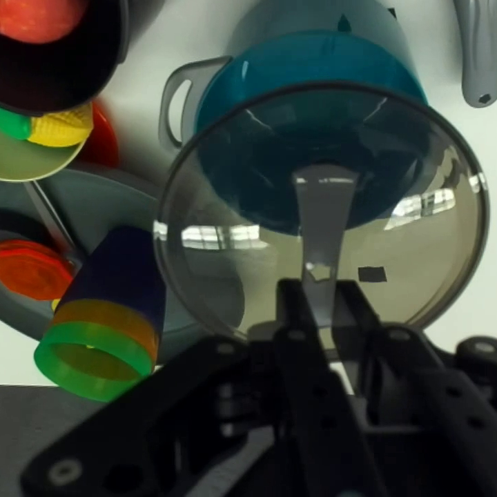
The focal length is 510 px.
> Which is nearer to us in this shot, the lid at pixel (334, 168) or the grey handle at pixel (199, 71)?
the lid
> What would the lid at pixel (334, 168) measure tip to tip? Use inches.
approx. 4.1 inches
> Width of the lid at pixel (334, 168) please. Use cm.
approx. 6.2 centimeters
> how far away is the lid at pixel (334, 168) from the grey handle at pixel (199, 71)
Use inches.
approx. 4.1 inches
